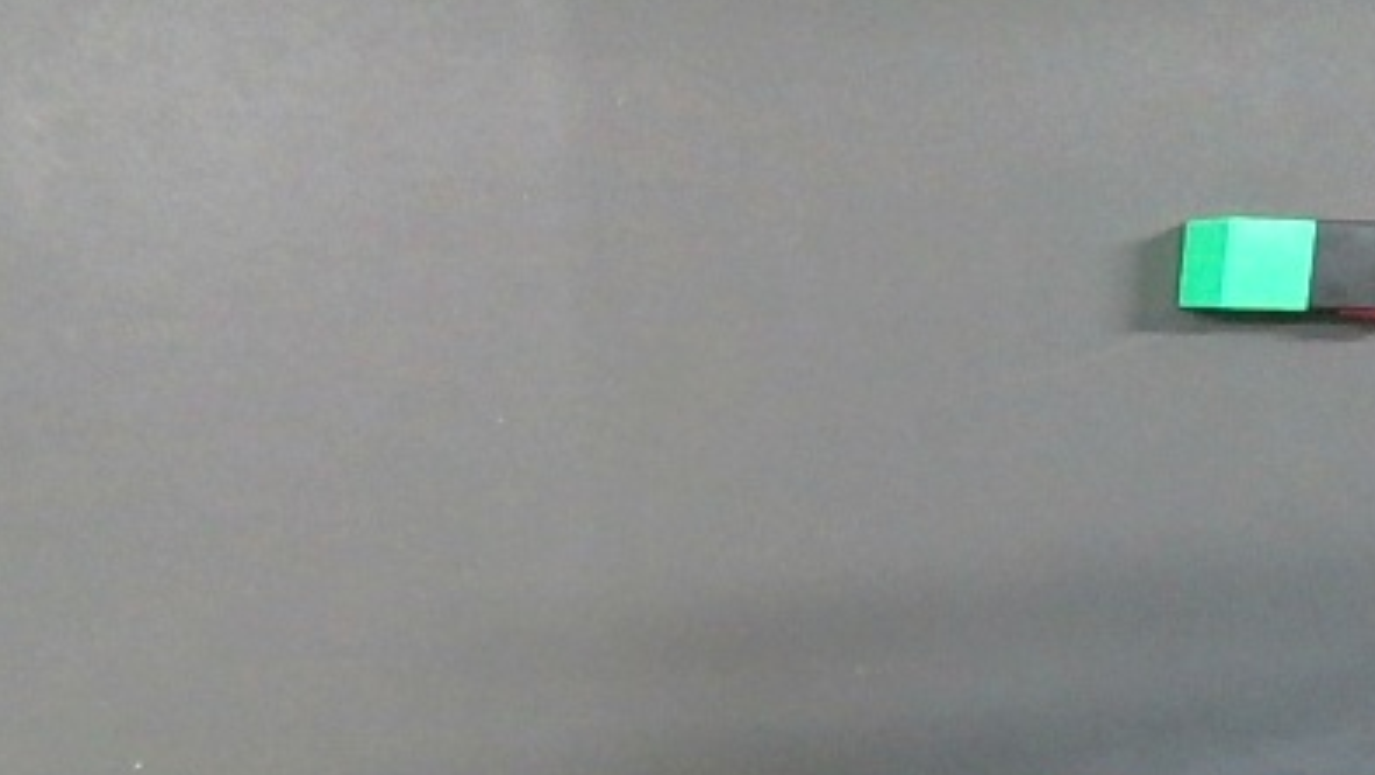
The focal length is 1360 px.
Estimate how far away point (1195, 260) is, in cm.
53.8
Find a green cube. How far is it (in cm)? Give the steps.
Location: (1240, 260)
Endpoints: (1247, 218), (1247, 308)
Apparent span = 308 - 218 = 90 px
Physical span ≈ 3.5 cm
Depth = focal length · physical span / apparent span = 1360 · 3.5 / 90 = 52.9 cm
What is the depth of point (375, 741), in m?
0.573
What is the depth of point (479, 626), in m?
0.567
